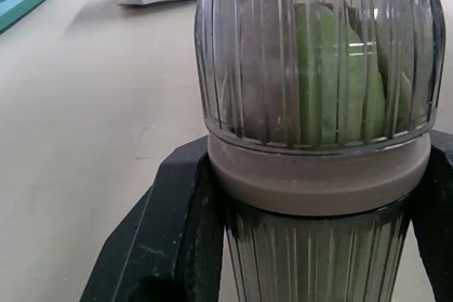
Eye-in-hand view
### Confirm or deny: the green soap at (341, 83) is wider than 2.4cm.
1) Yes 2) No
2) No

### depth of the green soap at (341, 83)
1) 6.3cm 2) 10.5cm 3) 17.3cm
1) 6.3cm

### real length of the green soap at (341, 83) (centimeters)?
1.9cm

